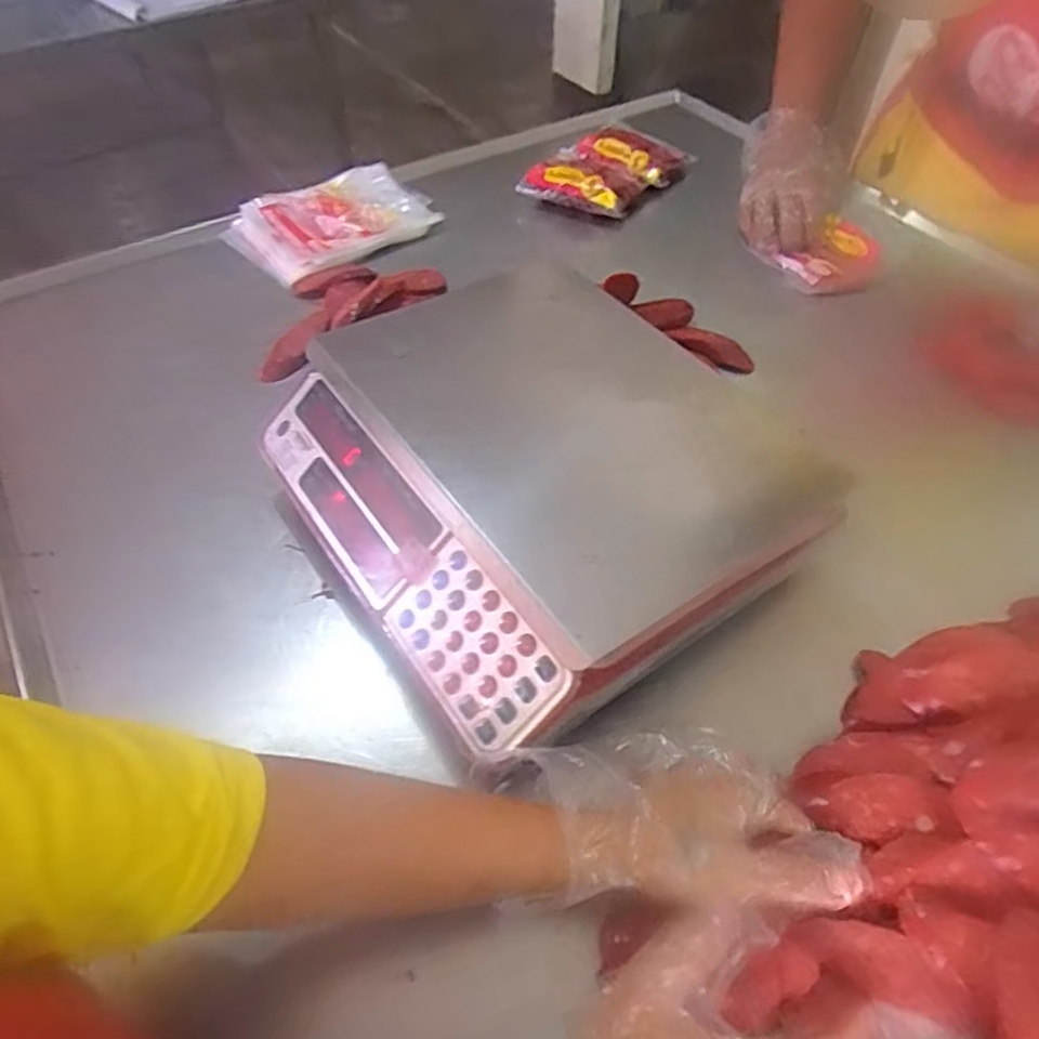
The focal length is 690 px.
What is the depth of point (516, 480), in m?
0.479
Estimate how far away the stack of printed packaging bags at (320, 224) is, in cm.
86.4
